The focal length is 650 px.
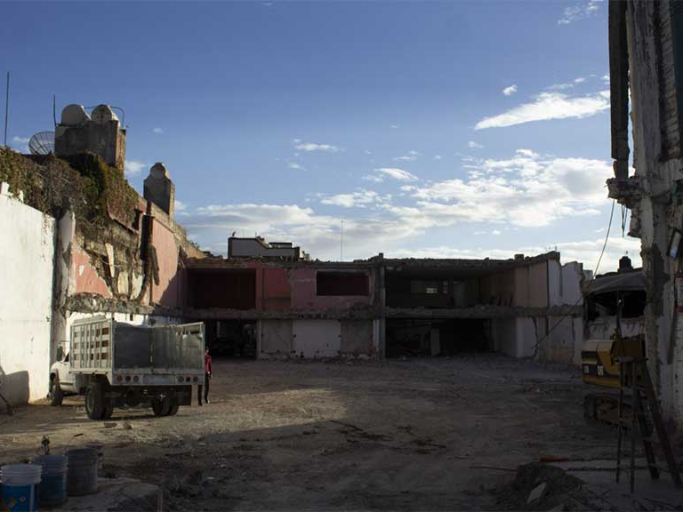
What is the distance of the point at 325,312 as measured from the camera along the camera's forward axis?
36.2m

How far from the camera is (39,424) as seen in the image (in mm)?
12765

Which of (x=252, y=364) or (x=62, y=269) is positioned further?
(x=252, y=364)

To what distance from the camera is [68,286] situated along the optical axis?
1762 centimetres

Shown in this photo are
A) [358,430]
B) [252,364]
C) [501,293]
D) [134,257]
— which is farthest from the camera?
[501,293]

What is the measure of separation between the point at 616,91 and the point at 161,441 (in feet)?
33.0

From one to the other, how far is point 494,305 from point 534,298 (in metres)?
2.96

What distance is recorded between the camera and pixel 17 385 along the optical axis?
49.4ft

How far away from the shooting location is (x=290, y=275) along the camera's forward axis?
3709cm

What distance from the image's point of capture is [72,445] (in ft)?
34.6

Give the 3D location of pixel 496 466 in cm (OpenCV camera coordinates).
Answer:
(227, 308, 956)

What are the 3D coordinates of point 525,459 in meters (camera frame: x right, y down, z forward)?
(2.80, 3.10, 9.97)

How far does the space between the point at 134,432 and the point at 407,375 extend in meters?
15.7

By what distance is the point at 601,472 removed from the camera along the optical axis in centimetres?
761

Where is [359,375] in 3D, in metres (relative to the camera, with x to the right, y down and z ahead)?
(0.73, 4.80, 26.17)

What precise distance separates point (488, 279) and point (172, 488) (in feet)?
125

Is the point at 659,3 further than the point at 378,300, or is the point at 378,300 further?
the point at 378,300

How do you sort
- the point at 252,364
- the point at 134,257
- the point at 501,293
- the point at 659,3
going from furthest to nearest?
1. the point at 501,293
2. the point at 252,364
3. the point at 134,257
4. the point at 659,3

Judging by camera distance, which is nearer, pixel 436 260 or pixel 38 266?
pixel 38 266

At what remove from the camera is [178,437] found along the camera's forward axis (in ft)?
38.0

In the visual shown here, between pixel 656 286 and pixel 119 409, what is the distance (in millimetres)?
11806

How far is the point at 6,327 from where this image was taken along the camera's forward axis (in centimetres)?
1467

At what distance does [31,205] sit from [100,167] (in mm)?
5418
